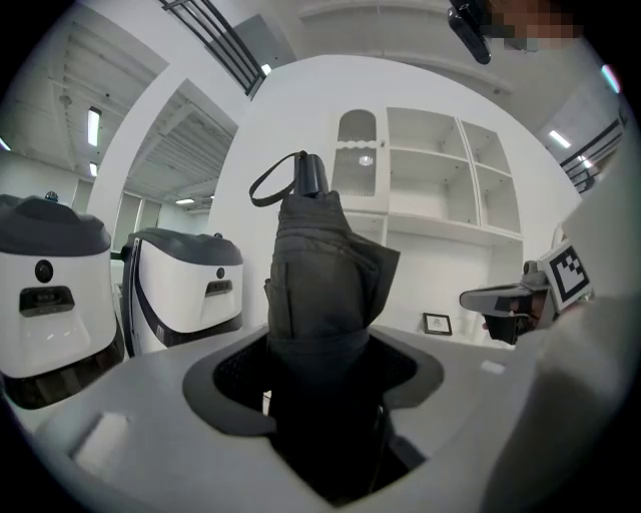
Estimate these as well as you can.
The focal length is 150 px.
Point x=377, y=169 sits 0.557 meters from the camera.
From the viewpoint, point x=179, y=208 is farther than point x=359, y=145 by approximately 3.888 meters.
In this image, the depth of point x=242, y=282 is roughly 1.042 meters.
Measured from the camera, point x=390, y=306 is 0.730 meters away.
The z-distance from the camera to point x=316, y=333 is 0.078 meters.
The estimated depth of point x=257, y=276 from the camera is 1.002 meters.
